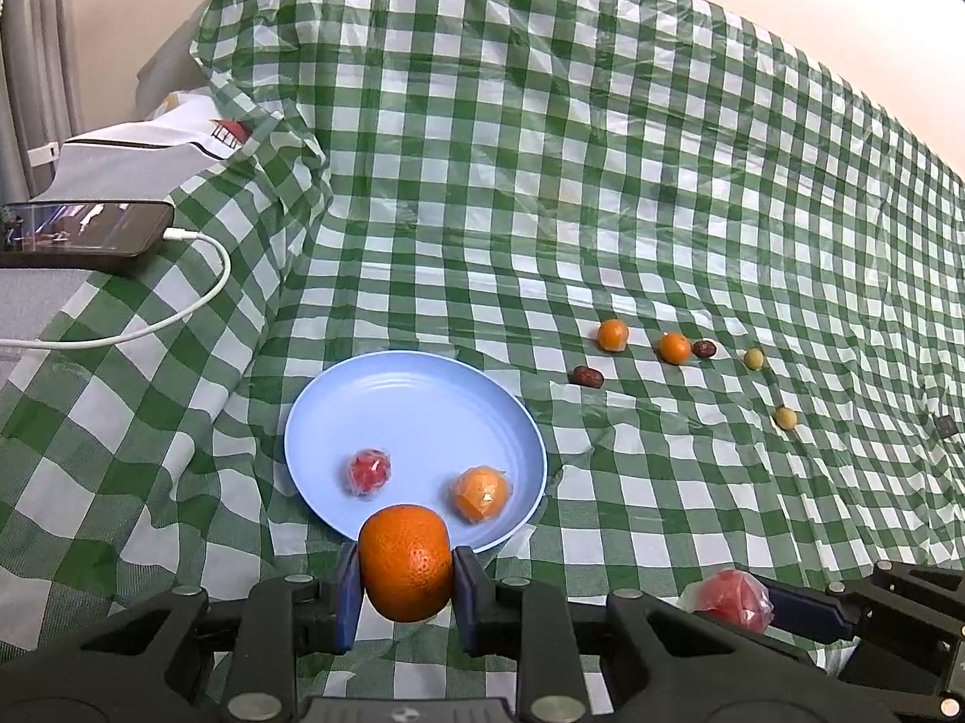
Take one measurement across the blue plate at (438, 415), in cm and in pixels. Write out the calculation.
Physical span ~ 19.9 cm
Edges: (285, 436), (546, 460)
Span in pixels = sqrt((546 - 285)**2 + (460 - 436)**2) = 262 px
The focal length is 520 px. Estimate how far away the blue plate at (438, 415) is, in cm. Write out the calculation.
Depth = focal length * physical span / span in pixels = 520 * 19.9 / 262 = 39.5 cm
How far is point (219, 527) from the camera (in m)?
0.269
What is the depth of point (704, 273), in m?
0.636
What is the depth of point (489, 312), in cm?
54.4
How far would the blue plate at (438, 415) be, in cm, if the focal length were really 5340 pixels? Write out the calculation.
Depth = focal length * physical span / span in pixels = 5340 * 19.9 / 262 = 405.6 cm
